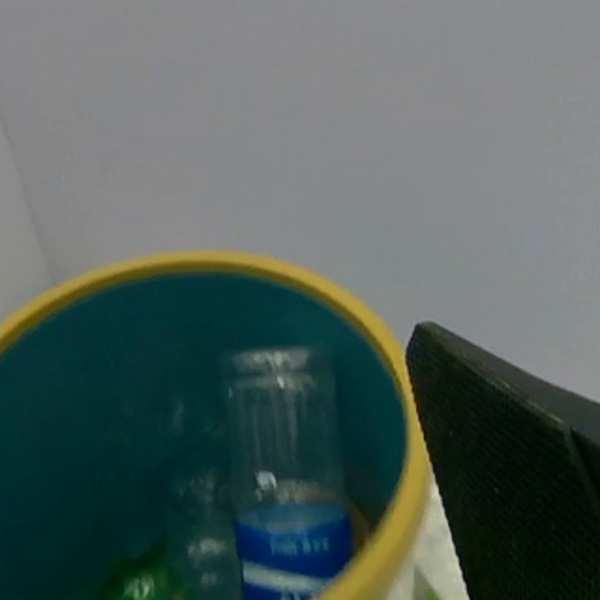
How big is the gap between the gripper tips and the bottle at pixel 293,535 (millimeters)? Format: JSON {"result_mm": 276}
